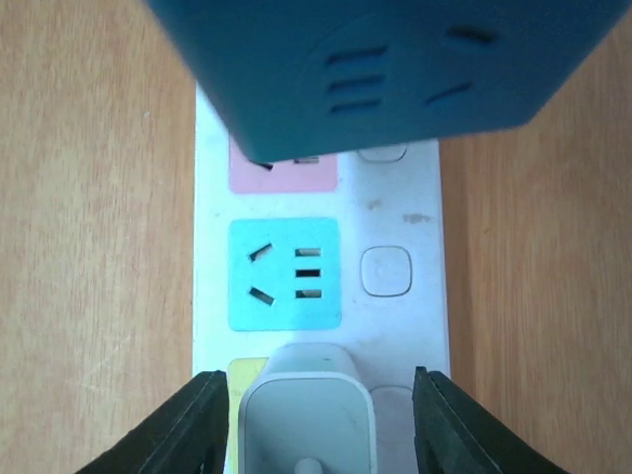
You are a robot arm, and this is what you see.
| the socket located at (400, 311) → the white plug located at (304, 430) length (metres) | 0.055 |
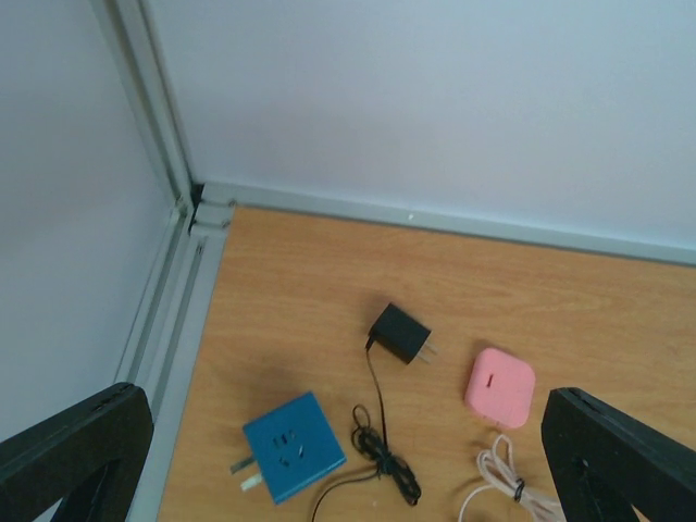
| the blue cube located at (294, 447) → the black charger located at (400, 333) length (metres) | 0.142 |
